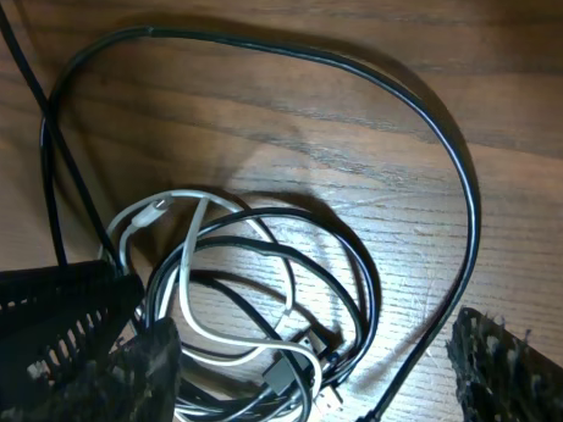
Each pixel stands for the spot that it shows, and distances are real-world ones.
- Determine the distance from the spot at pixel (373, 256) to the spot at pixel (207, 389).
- about 13.7 centimetres
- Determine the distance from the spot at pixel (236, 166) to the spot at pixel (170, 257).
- about 6.1 centimetres
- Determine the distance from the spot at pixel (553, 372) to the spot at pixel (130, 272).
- about 20.7 centimetres
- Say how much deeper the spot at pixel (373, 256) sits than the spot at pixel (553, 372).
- about 11.5 centimetres
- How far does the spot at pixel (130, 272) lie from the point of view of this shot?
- about 22.5 centimetres
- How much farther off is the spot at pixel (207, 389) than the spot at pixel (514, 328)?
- about 7.3 centimetres
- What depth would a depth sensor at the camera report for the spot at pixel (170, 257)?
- about 20.7 centimetres
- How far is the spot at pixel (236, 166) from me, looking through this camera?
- about 18.6 centimetres
